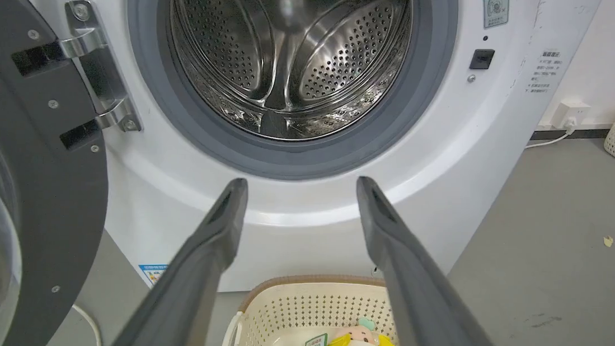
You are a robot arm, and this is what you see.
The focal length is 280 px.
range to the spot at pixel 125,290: 59 cm
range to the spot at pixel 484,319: 54 cm
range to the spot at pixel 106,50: 27 cm
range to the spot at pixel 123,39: 27 cm
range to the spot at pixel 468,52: 29 cm
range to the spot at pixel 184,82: 34 cm
